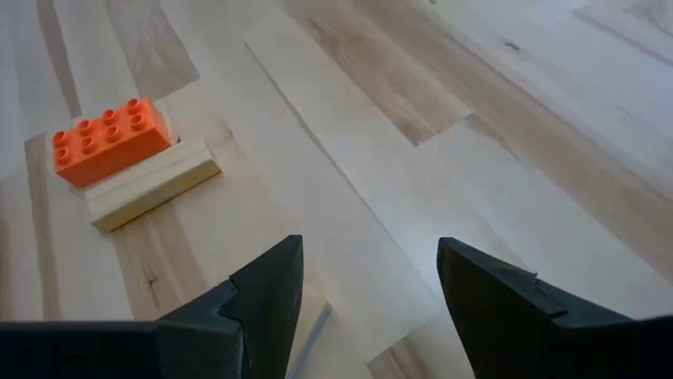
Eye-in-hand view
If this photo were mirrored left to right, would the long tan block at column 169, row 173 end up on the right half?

yes

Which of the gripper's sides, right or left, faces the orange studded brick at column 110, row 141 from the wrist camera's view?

left

